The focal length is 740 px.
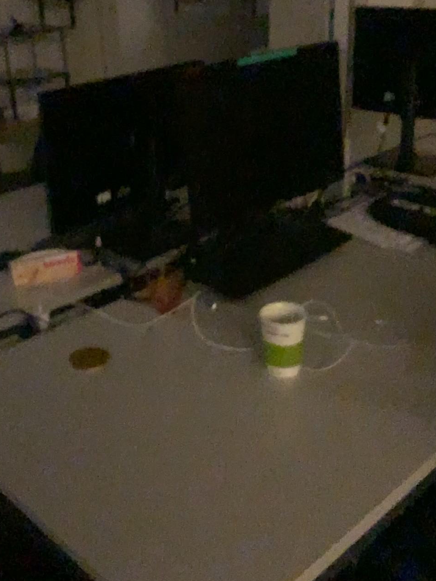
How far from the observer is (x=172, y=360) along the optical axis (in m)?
1.51

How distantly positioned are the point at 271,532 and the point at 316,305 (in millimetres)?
726

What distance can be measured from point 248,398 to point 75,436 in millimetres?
317

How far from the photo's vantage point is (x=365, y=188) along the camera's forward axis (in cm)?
236

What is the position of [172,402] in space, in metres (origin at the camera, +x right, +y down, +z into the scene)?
(-0.08, 0.20, 1.36)

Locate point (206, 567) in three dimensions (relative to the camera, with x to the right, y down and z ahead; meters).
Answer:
(-0.02, 0.36, 1.00)

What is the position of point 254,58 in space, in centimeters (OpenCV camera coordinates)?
(9, -54, 167)

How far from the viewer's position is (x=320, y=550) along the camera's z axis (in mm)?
1025

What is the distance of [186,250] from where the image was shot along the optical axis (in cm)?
183

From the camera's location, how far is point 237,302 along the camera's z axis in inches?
67.5

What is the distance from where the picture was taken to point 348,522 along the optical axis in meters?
1.06

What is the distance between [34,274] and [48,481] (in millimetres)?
755

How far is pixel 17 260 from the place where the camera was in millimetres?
1861

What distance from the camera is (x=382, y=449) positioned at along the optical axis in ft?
3.95

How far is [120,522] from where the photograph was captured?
107 centimetres
